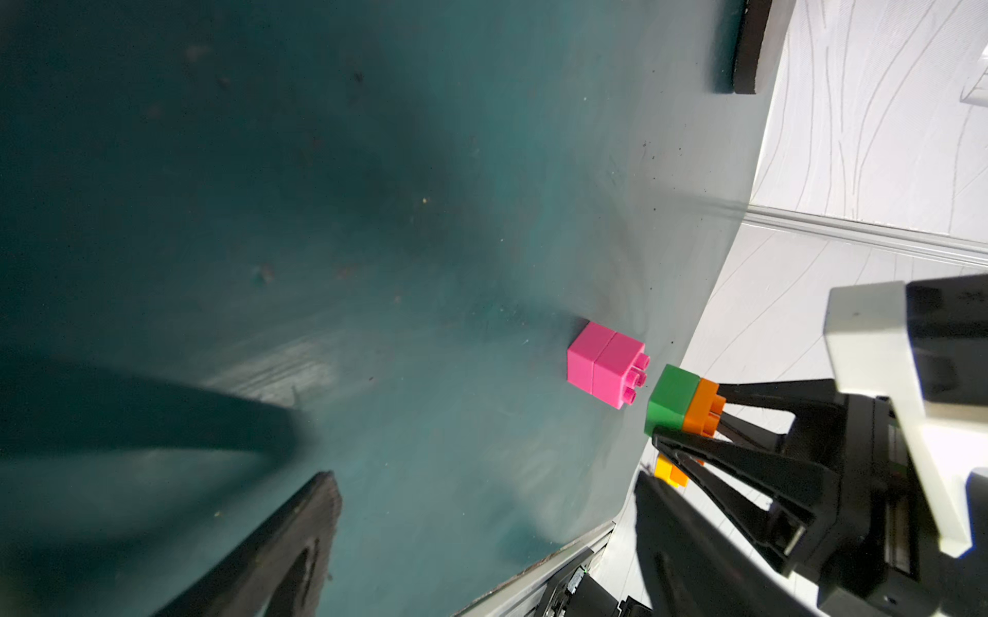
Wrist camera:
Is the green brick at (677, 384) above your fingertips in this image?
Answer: Yep
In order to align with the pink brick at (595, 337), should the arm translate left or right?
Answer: Right
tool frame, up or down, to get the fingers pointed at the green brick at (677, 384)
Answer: Down
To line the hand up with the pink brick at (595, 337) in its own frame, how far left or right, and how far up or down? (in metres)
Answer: 0.066 metres to the right, 0.031 metres down
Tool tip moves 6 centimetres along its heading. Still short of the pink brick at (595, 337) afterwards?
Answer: Yep
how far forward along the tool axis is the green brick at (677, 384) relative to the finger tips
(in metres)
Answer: 0.097 metres
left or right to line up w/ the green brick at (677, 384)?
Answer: Right
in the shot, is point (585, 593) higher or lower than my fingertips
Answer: Lower
